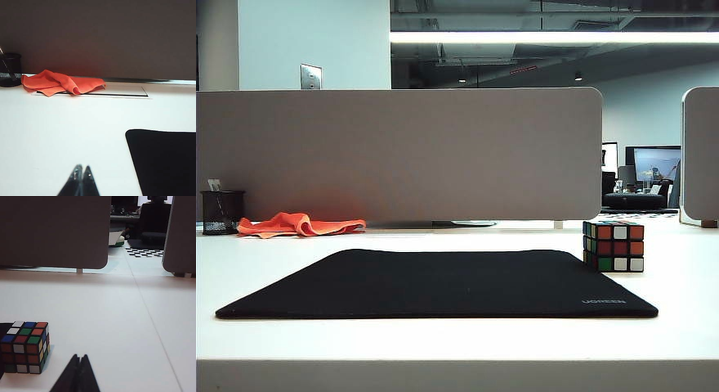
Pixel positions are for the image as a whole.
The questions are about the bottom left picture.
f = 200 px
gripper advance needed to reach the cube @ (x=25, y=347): 140 mm
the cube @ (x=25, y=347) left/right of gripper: Left
